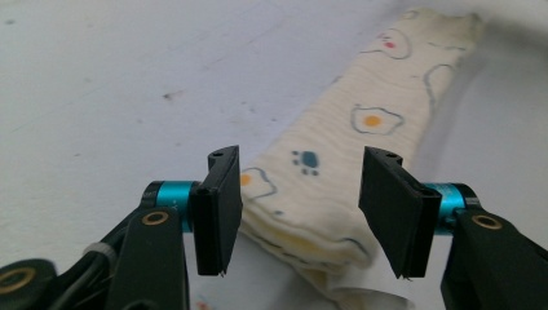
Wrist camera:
What's the depth to the point at (463, 100)?
Answer: approximately 9.4 inches
Depth reading at the point at (491, 154)?
Answer: approximately 7.8 inches
Guess how far the point at (211, 206) is from the lens.
Answer: approximately 2.8 inches
